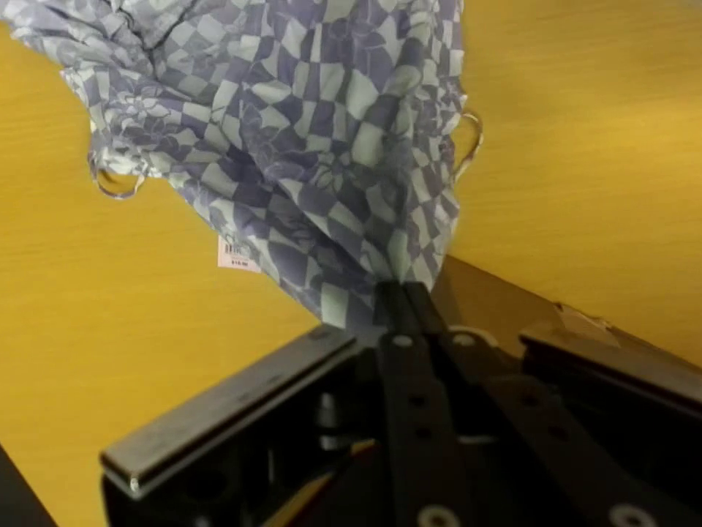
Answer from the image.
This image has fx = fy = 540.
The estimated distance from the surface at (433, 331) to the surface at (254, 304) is 0.37 m.
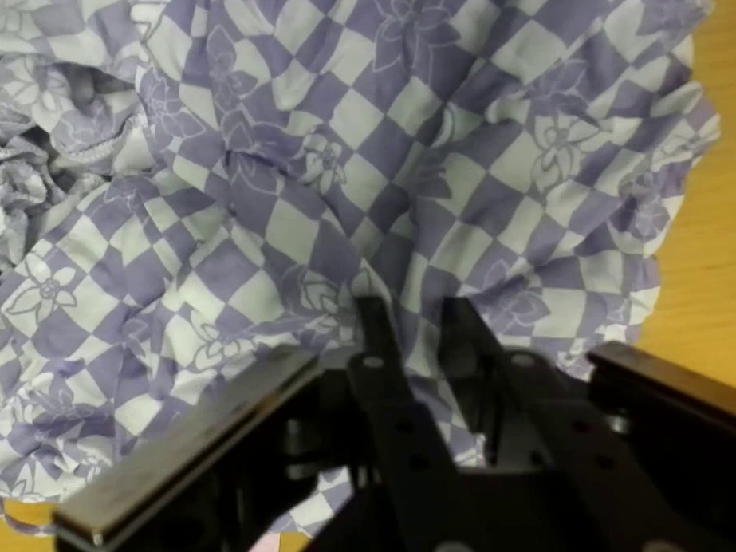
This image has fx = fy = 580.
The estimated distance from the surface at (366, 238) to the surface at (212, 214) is 0.06 m.
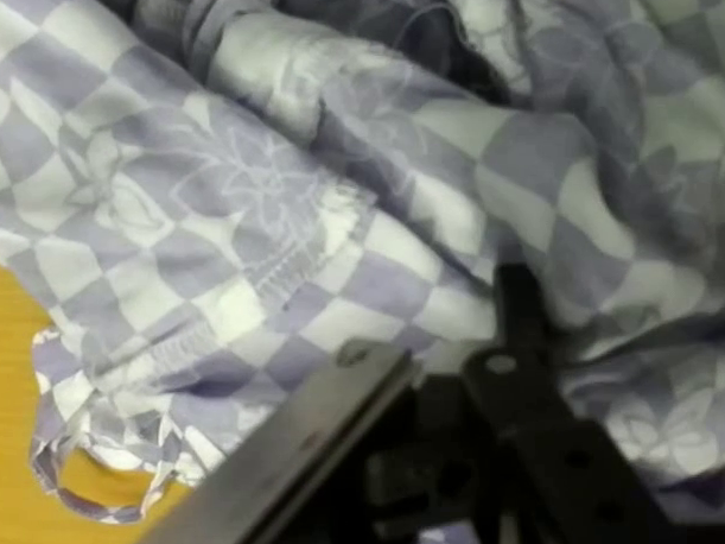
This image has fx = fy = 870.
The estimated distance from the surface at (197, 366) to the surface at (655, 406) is 0.09 m.
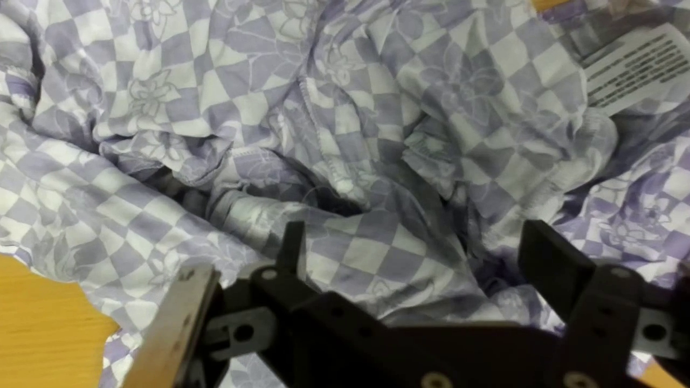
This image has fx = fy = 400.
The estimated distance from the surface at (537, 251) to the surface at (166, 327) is 0.13 m.
